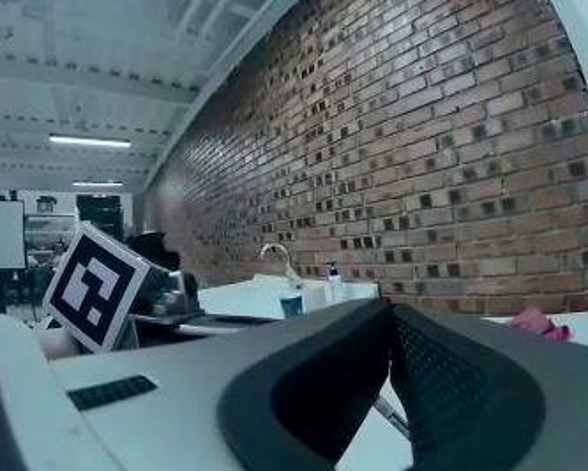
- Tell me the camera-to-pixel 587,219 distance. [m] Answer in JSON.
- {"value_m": 0.41}
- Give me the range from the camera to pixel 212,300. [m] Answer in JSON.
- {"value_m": 1.40}
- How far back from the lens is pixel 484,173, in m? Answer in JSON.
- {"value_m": 0.63}
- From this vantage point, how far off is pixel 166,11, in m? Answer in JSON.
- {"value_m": 1.82}
